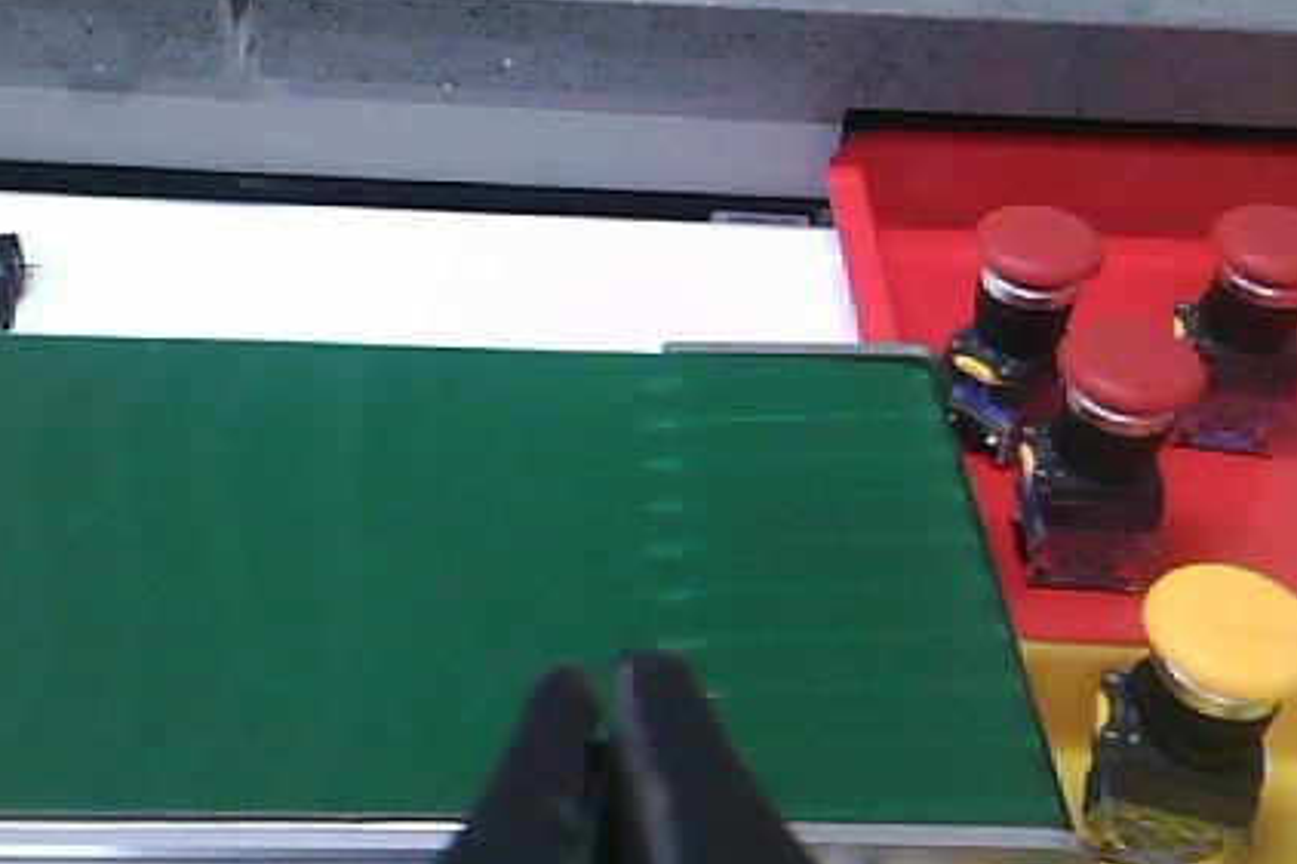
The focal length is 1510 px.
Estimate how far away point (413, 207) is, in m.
0.597
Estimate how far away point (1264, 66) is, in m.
0.537
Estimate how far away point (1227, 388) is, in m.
0.475
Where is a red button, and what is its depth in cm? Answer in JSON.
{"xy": [1034, 247], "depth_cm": 44.6}
